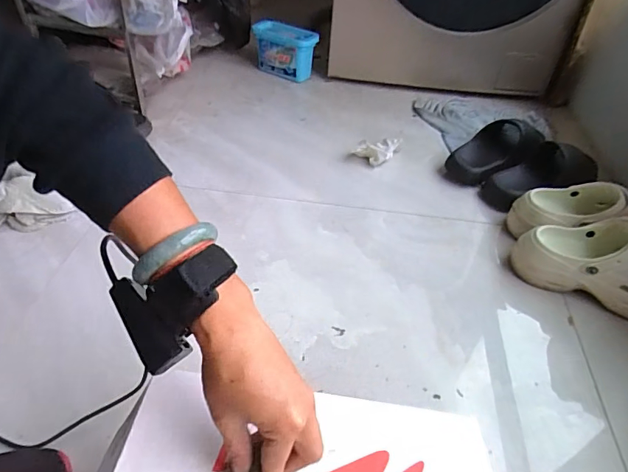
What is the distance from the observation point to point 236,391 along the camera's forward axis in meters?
0.29

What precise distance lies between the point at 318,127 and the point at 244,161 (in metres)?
0.21

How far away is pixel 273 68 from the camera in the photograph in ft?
3.91

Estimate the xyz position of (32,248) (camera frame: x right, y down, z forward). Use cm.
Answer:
(-46.8, 2.0, 73.7)

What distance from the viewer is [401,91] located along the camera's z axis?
1.17 m

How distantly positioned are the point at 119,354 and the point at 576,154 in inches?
34.21

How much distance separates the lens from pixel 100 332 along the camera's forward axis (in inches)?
23.90

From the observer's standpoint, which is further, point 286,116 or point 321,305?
point 286,116

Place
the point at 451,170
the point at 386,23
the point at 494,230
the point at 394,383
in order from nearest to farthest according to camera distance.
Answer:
1. the point at 394,383
2. the point at 494,230
3. the point at 451,170
4. the point at 386,23

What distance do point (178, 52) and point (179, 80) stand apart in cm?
15.3

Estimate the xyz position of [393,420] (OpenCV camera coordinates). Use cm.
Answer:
(7.5, 17.3, 41.6)

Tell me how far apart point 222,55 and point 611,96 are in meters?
1.00

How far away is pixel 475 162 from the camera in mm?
904

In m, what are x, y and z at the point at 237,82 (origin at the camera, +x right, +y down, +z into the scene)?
(-0.202, -0.404, 1.169)

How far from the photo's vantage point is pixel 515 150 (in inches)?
35.06

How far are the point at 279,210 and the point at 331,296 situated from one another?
0.706 feet

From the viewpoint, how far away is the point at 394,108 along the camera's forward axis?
1109mm

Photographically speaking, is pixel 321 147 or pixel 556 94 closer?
pixel 321 147

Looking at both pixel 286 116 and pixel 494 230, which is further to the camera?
pixel 286 116

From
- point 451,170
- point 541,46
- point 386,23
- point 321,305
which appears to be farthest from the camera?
point 386,23

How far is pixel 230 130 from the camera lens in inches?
40.09

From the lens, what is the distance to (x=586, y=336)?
2.169 feet

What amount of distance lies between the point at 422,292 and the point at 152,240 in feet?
1.64
